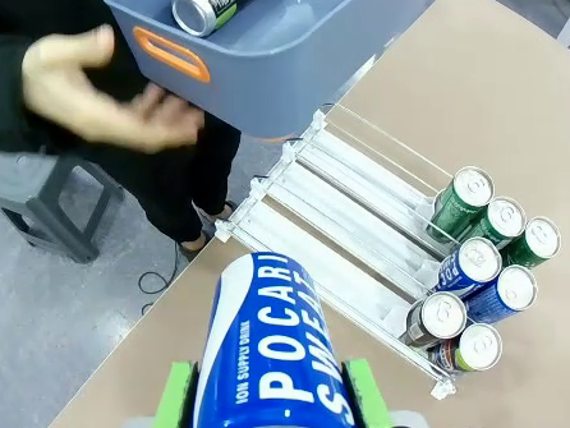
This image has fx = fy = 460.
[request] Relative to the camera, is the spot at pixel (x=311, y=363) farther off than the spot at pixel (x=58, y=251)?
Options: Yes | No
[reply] No
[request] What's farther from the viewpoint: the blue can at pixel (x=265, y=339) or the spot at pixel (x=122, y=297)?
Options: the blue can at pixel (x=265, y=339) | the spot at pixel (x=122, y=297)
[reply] the spot at pixel (x=122, y=297)
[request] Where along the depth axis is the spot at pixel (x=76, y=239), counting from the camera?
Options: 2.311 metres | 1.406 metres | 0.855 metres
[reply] 1.406 metres
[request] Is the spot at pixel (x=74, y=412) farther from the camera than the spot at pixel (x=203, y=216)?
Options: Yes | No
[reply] No
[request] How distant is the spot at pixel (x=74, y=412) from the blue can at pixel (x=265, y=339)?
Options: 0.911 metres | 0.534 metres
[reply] 0.534 metres
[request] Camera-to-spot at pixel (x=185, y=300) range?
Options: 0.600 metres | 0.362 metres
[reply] 0.600 metres
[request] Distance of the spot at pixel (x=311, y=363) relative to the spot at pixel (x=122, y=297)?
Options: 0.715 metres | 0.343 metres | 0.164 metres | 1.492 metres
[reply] 1.492 metres
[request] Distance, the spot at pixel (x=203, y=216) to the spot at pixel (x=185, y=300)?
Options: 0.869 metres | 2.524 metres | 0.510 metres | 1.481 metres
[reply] 0.869 metres
